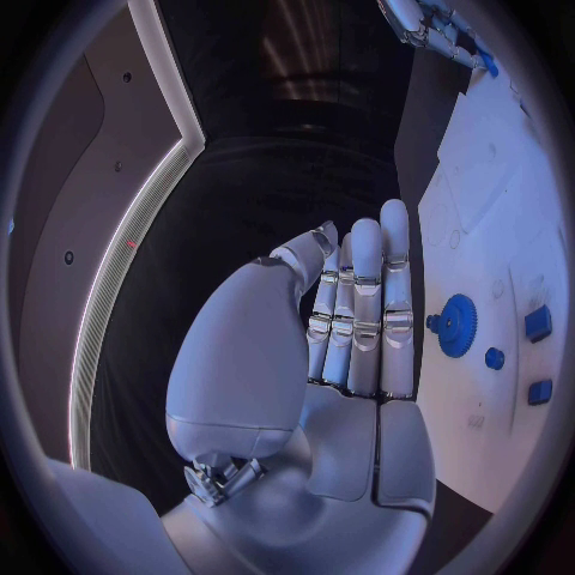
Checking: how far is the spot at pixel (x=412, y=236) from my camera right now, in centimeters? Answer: 30.8 centimeters
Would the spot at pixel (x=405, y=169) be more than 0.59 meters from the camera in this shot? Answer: Nope
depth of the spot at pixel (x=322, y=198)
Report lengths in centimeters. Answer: 69.8 centimeters
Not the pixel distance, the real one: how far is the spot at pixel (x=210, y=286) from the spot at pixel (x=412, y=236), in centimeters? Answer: 76.0 centimeters
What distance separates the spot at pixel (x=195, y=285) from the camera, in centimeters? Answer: 71.4 centimeters
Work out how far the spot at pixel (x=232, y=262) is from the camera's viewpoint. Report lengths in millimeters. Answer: 702 millimeters
